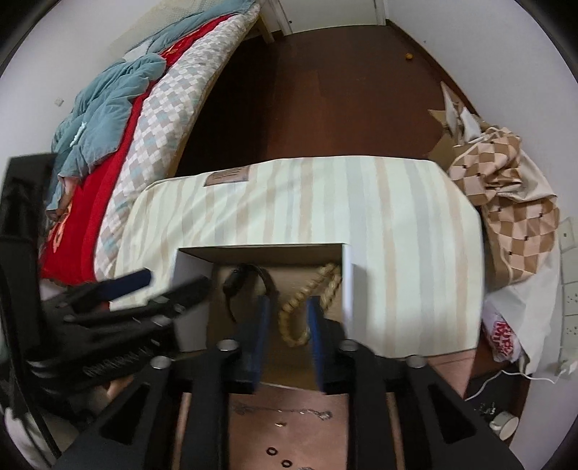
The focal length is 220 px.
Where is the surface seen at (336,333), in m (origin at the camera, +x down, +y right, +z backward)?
(0.038, 0.022, -0.091)

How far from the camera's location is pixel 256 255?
218 mm

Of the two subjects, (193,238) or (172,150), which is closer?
(193,238)

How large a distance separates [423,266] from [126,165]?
620mm

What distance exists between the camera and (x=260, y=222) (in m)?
0.278

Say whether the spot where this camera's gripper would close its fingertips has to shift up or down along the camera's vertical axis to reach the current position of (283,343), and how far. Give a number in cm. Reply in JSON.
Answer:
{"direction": "down", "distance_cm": 7.0}

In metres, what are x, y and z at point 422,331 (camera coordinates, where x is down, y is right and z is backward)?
(0.089, 0.141, -0.188)

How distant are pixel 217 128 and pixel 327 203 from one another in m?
1.087

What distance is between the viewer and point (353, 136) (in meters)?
0.811

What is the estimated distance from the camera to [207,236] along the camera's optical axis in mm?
290

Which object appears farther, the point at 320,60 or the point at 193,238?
the point at 320,60

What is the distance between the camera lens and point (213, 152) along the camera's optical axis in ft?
3.302

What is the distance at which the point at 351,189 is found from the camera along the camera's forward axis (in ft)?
0.831

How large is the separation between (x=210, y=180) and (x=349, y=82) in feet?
3.496

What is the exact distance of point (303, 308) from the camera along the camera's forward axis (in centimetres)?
23.3

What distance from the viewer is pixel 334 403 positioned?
19.2cm

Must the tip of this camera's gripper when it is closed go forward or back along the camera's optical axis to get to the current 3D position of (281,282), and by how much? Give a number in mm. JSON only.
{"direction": "forward", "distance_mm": 118}

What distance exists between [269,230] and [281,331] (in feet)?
0.399

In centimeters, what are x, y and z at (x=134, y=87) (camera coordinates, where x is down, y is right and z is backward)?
(-51.4, -49.7, -45.2)

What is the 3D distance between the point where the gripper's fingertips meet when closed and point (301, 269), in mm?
114

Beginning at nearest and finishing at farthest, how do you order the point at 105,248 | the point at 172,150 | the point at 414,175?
the point at 414,175 → the point at 105,248 → the point at 172,150

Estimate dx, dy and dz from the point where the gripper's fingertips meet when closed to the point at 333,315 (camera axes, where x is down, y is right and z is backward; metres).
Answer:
(0.036, 0.047, -0.091)

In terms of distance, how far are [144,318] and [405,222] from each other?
24.9cm

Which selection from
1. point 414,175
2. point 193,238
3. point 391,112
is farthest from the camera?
point 391,112

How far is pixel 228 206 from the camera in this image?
29.7 centimetres

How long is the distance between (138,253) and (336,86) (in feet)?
3.780
